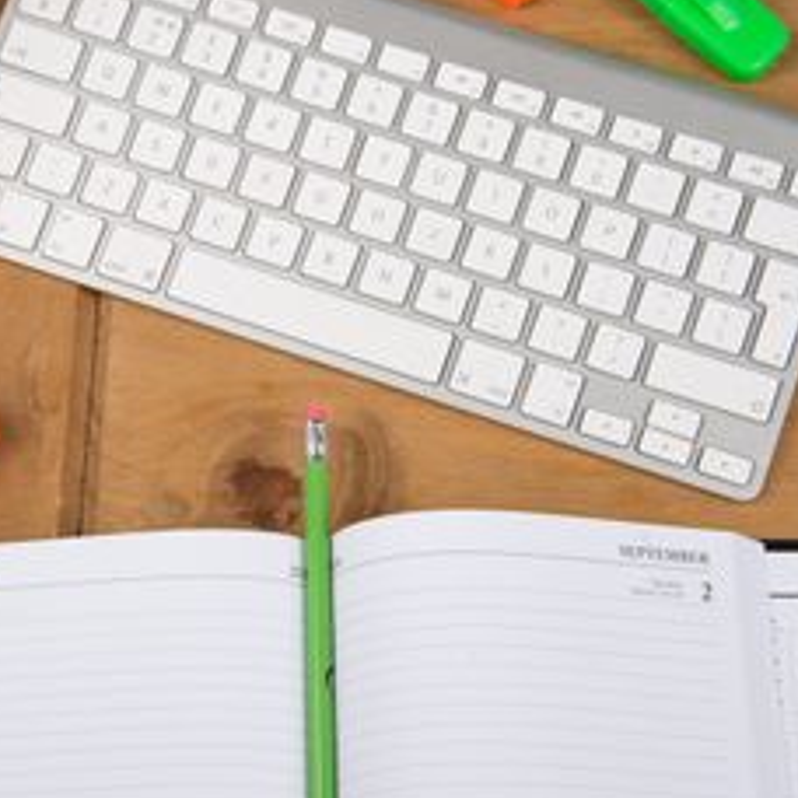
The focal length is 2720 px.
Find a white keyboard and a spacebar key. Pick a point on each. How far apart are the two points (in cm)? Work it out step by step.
White keyboard: at (400, 194), depth ≈ 88.0 cm
Spacebar key: at (313, 316), depth ≈ 87.0 cm
Gap in the image plane ≈ 4.9 cm
Depth gap = 88.0 - 87.0 = 1.0 cm
Total distance = √(gap in the image plane² + depth gap²) = √(4.9² + 1.0²) = 5.0 cm
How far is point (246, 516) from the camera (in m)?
0.86
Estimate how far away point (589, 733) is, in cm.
81.7
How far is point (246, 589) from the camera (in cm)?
83.4
